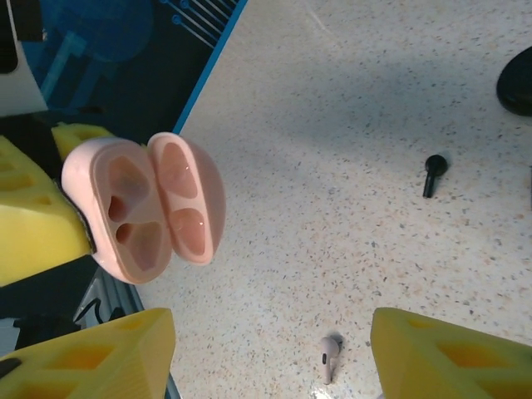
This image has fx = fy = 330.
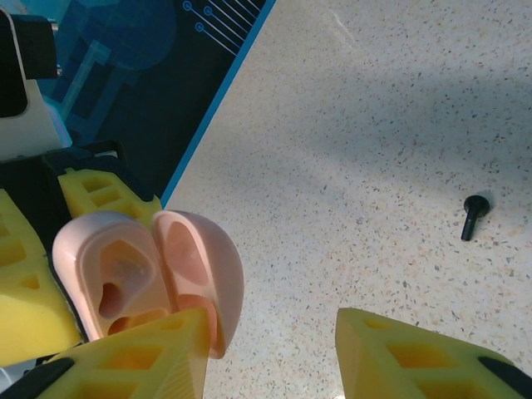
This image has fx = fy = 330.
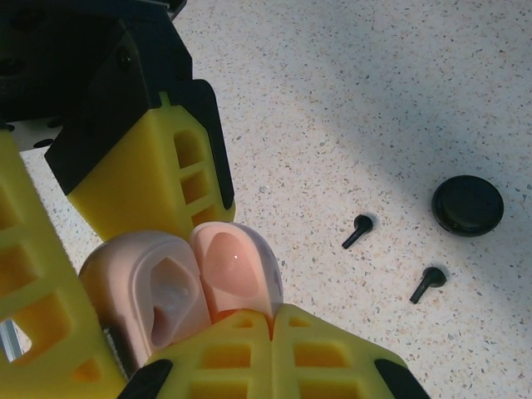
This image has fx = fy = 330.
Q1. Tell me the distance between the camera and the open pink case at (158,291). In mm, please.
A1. approx. 80 millimeters

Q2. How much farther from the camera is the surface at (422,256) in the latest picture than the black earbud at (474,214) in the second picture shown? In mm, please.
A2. 42 millimeters

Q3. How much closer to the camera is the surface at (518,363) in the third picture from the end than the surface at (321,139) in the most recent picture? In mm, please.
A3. 252 millimeters

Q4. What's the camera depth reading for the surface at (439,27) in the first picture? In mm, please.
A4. approx. 287 millimeters

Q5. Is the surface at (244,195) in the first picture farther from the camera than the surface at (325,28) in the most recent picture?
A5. yes

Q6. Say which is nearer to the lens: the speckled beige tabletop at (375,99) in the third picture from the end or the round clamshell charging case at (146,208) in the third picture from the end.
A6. the round clamshell charging case

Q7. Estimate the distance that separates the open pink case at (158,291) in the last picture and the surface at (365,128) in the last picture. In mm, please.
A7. approx. 271 millimeters

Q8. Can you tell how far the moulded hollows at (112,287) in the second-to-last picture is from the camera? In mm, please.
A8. approx. 86 millimeters

